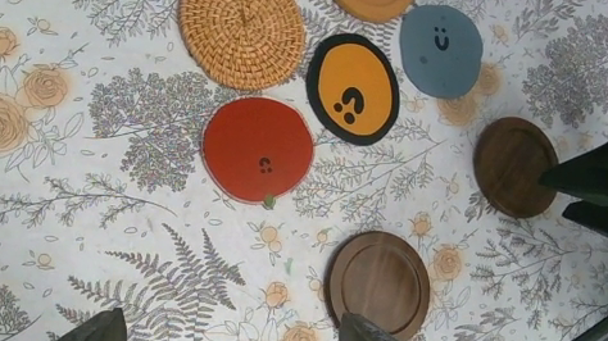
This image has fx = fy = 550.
**Consider the dark wooden coaster at (513, 153). Is the orange black-rimmed coaster at (350, 74) to its right or its left in the image?**
left

**Is the ringed mid-brown coaster at (241, 23) on the right-hand or left-hand side of the dark wooden coaster at (513, 153) in this picture?**
left

**The grey-blue coaster at (441, 37) left of the hand?**
No.

**To drag the dark wooden coaster at (513, 153) across to the ringed mid-brown coaster at (241, 23), does it go up or down in the image?**
up

**Would a 0.5 m advance of the gripper leave its fingertips short of the spot where they're even with the ringed mid-brown coaster at (241, 23)?**
No.

